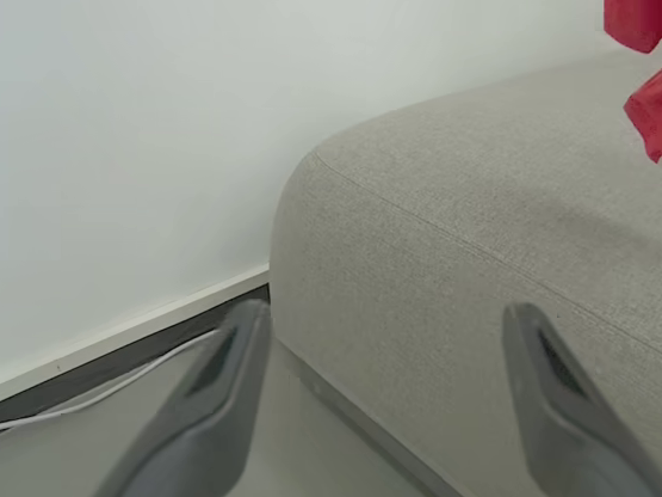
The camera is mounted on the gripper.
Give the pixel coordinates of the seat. (557, 237)
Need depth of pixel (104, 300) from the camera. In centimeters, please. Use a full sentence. The image puts pixel (104, 300) at a depth of 64.1 cm.
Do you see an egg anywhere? no
